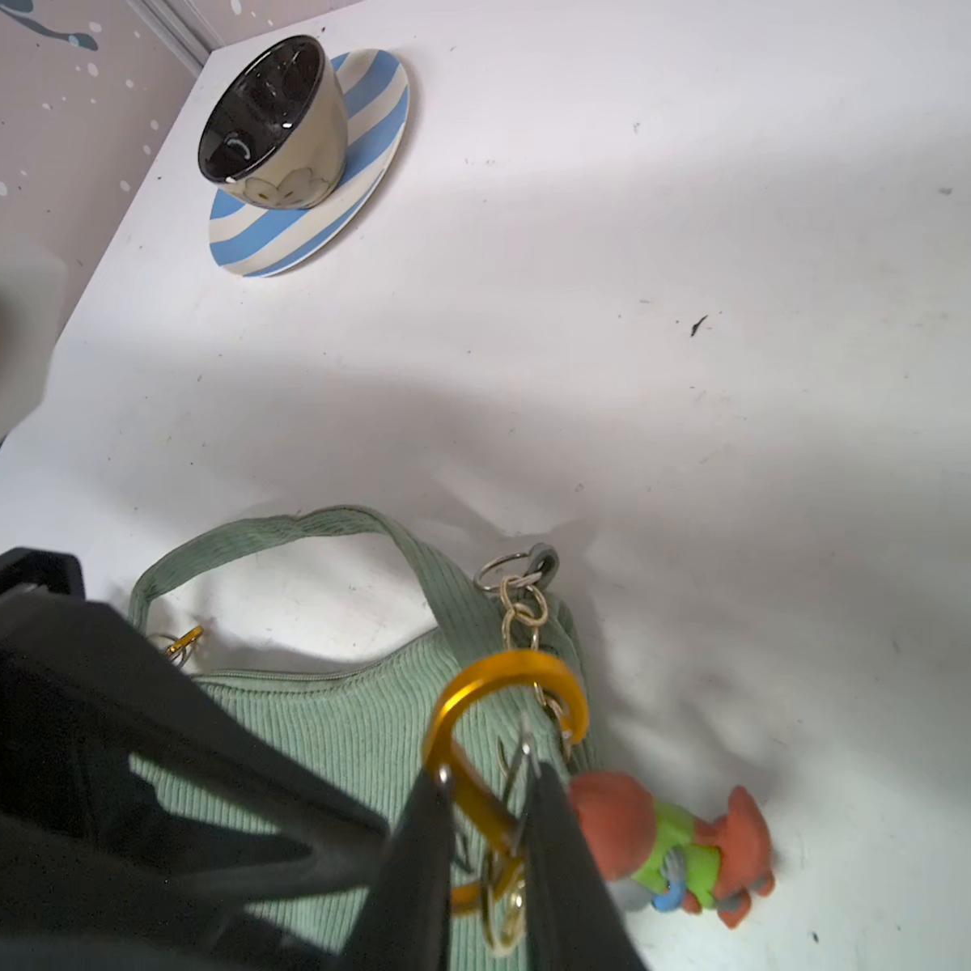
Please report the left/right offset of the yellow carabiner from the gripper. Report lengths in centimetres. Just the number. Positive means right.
-0.2

